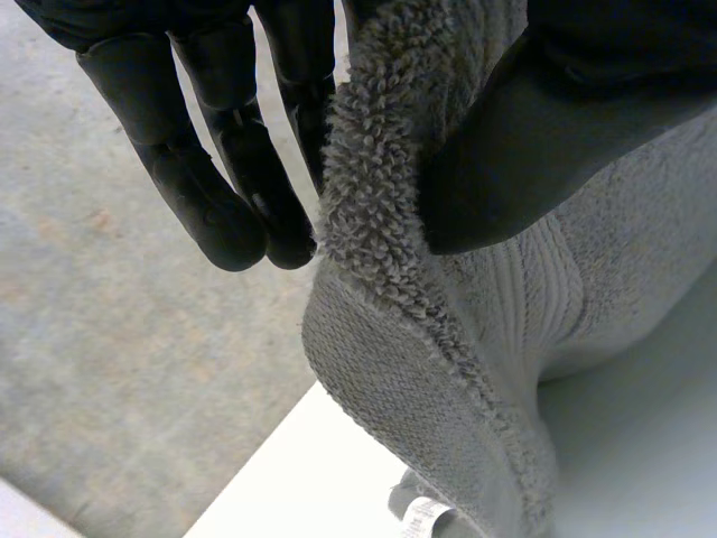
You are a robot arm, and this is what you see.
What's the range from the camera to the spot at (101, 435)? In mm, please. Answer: about 609 mm
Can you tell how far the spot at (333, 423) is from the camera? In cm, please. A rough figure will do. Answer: about 56 cm
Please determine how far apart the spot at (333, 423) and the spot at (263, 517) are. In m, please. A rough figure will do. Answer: about 0.13 m
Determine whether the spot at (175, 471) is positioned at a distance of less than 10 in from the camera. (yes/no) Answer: no
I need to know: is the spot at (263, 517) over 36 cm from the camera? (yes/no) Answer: yes
